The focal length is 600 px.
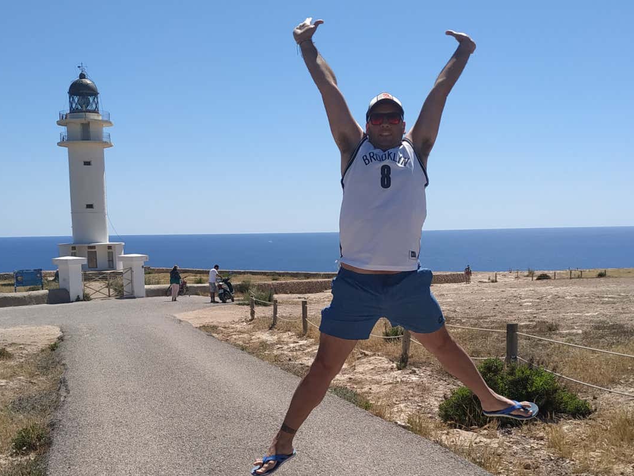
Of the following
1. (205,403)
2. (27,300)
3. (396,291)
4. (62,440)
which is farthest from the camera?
(27,300)

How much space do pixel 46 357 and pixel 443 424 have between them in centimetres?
857

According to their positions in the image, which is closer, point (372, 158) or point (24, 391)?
point (372, 158)

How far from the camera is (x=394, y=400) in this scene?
319 inches

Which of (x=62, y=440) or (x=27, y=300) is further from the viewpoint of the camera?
(x=27, y=300)

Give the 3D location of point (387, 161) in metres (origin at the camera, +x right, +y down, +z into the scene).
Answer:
(0.33, -0.36, 2.85)

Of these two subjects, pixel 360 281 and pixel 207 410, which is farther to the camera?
pixel 207 410

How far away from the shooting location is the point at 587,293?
86.6ft

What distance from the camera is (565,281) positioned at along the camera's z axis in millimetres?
36185

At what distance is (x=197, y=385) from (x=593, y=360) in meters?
6.27

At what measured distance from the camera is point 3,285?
41045 mm

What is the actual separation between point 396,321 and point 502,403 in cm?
78

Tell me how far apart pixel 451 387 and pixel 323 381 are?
6.28 m

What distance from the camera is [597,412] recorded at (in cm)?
714

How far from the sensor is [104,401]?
7.58m

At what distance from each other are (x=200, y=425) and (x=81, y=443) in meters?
1.18

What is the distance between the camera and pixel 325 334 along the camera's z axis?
9.59 ft

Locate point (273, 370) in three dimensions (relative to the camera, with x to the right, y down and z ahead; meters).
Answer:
(-0.71, 2.14, 9.73)

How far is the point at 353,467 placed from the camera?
16.6 feet

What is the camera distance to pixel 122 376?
9.19 metres

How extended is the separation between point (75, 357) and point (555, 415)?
8.52 metres

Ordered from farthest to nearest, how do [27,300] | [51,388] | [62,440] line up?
[27,300] > [51,388] > [62,440]

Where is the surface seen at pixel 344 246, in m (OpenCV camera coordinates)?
(0.13, 0.04, 2.92)
